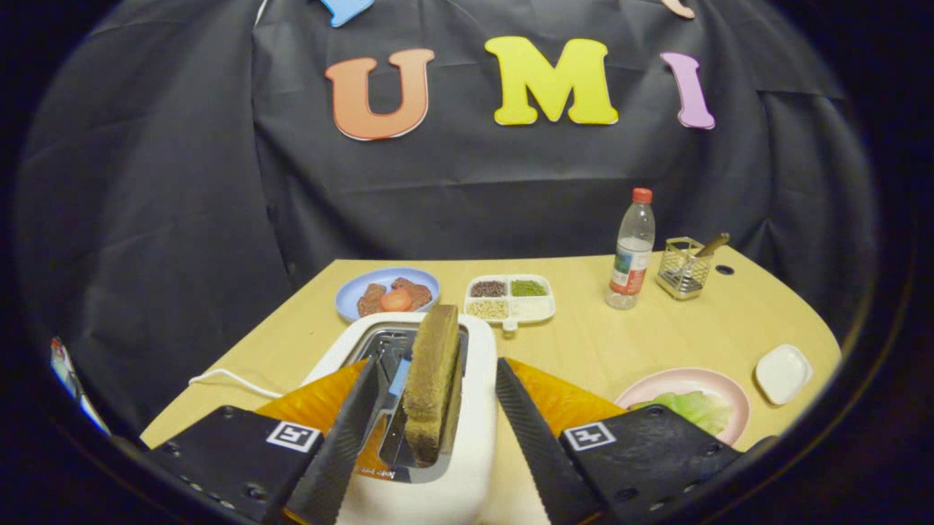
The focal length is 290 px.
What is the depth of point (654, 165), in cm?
69.4
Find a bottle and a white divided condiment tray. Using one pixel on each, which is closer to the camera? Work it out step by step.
Bottle: pixel (639, 226), depth: about 38.6 cm
White divided condiment tray: pixel (526, 308), depth: about 46.3 cm
Compare the depths: 38.6 < 46.3
Answer: bottle
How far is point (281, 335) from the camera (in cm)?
42.5
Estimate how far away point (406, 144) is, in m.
0.755
